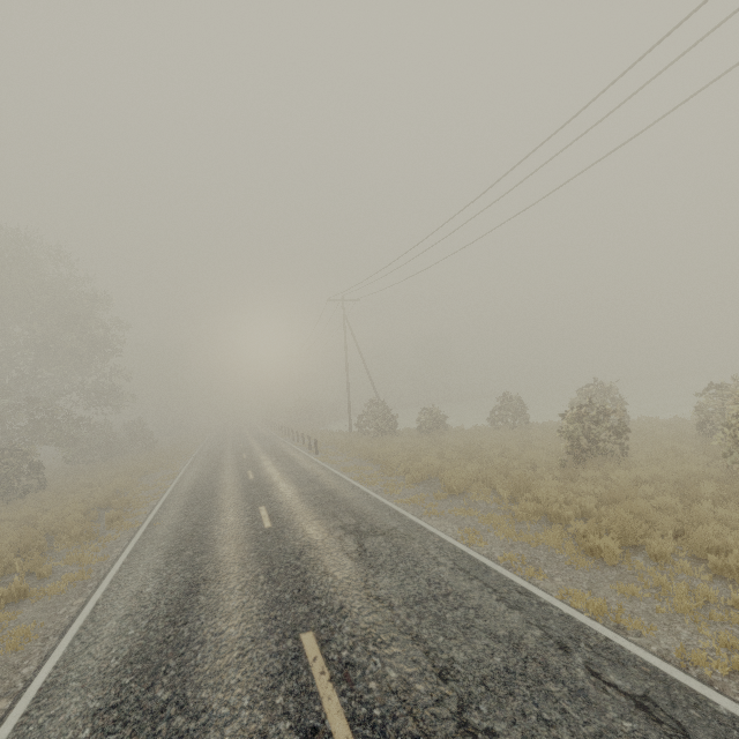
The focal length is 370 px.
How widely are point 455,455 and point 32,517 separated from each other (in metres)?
17.4

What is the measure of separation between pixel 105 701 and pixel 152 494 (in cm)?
1431

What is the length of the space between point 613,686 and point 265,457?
21.2 metres

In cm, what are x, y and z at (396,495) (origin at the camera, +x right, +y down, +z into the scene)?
(93, 435, 1271)

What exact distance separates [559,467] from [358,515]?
7.71m

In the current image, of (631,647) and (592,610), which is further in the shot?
(592,610)

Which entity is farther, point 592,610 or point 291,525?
point 291,525

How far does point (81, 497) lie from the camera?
17594 millimetres

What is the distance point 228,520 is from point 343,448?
12638 millimetres

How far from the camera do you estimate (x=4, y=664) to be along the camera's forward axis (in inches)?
237

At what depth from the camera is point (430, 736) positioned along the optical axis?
3.65 m

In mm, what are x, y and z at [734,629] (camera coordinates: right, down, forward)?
(4872, 3471, 4926)

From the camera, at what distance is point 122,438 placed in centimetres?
3472

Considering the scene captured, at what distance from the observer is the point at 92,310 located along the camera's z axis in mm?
28438

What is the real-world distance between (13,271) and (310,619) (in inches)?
1293

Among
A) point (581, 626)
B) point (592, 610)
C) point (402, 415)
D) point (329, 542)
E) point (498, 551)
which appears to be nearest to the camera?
point (581, 626)

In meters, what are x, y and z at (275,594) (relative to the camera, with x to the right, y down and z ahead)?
(-1.70, 4.05, 6.66)

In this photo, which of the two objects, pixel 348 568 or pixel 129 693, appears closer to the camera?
pixel 129 693

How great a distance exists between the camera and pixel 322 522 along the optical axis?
10148mm

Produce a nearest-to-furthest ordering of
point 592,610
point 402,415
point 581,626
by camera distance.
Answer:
point 581,626, point 592,610, point 402,415

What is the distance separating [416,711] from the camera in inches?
155
